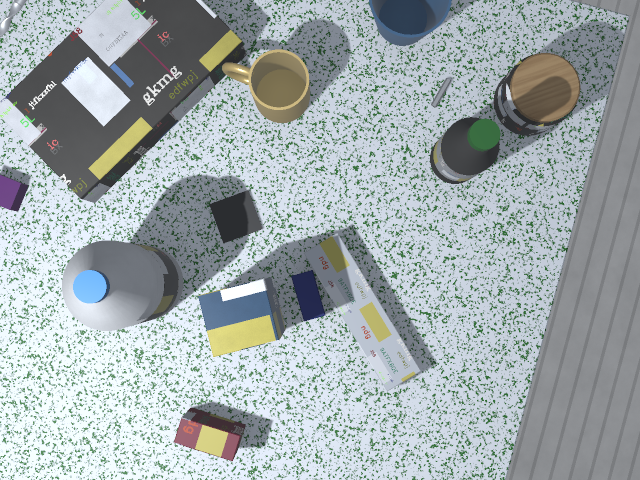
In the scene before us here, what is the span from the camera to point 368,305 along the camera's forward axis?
1.223m

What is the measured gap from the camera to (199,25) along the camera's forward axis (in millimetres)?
1194

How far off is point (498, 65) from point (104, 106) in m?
0.465

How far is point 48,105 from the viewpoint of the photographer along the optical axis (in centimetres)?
119.2

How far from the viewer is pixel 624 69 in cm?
220.3

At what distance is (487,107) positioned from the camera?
1270 millimetres

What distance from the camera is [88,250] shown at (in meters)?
1.020

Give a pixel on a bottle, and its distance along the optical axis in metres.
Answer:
[120, 284], 0.989 metres

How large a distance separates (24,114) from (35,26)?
0.463 ft

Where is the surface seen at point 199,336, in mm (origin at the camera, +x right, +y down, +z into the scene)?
(-143, 114, 1262)

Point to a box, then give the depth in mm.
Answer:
[210, 433], 1172 mm

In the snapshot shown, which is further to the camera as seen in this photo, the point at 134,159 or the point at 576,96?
the point at 134,159

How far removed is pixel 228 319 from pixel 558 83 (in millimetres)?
442

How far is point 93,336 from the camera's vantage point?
49.70 inches

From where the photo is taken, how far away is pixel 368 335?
4.008 feet

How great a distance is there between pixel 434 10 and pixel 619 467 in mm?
1289

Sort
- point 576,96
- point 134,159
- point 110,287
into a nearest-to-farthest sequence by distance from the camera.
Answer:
point 110,287
point 576,96
point 134,159

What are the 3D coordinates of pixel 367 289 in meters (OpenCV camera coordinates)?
(0.055, 0.057, 1.223)

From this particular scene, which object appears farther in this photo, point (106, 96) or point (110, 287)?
point (106, 96)
